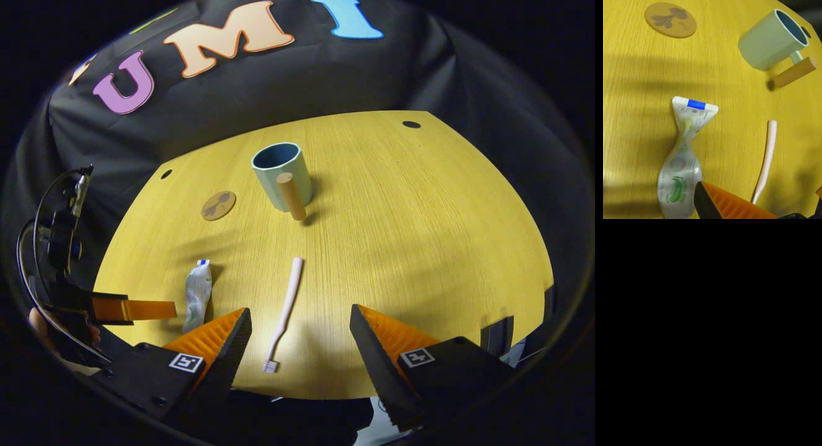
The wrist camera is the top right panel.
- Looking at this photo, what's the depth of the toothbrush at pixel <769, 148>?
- 258 millimetres
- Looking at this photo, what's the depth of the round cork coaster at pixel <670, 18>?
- 234 millimetres
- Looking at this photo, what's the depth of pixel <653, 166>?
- 171 millimetres
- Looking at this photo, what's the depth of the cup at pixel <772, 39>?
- 244 millimetres
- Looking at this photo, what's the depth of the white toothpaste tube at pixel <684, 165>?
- 170 millimetres
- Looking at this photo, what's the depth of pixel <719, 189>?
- 142 millimetres
